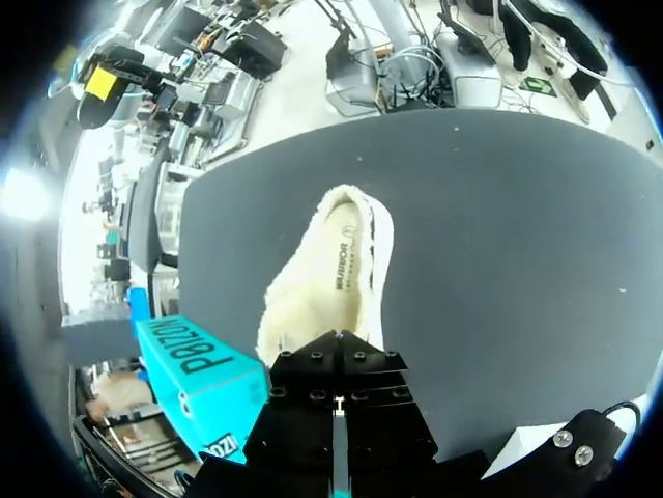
> Which is the more faraway one, the spot at <461, 266> or the spot at <492, 102>?
the spot at <492, 102>
> The spot at <168, 293> — depth in inches? Roughly is fine.
roughly 50 in
> How much distance separates the camera from the spot at <253, 258> in inches? Roughly is fine.
roughly 13 in
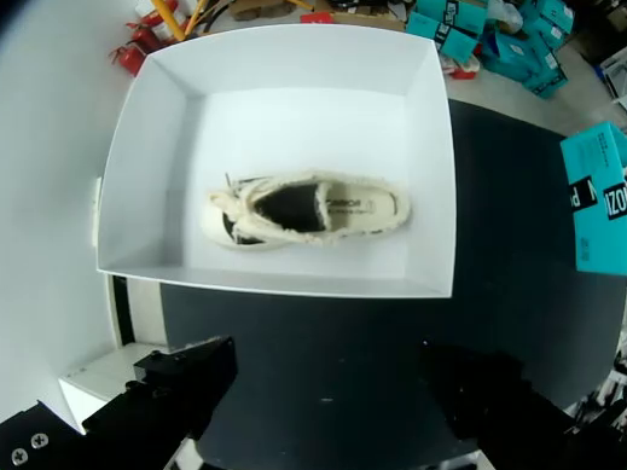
> Which is the more faraway one, the spot at <146, 220> or the spot at <488, 104>?
the spot at <488, 104>
> The spot at <205, 120> — depth in inches? Roughly is fine.
roughly 14 in
> How much distance separates the camera from the spot at <233, 321> in inches? Roughly is fine.
roughly 13 in
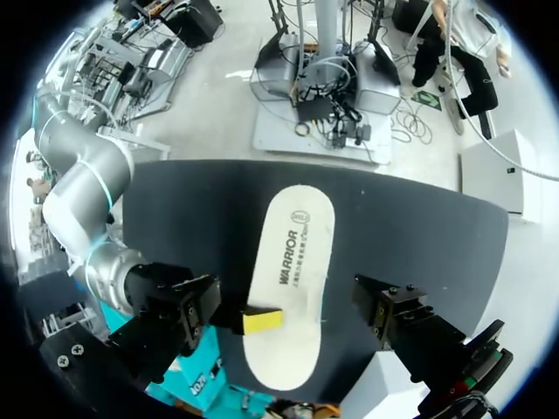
> Which is the more faraway one, the spot at <348, 309> or the spot at <195, 133>?
the spot at <195, 133>
> The spot at <246, 143> — depth in inches? Roughly is fine.
roughly 44 in
> How much distance separates the camera from the spot at <222, 137> in inches? Roughly is fine.
roughly 45 in
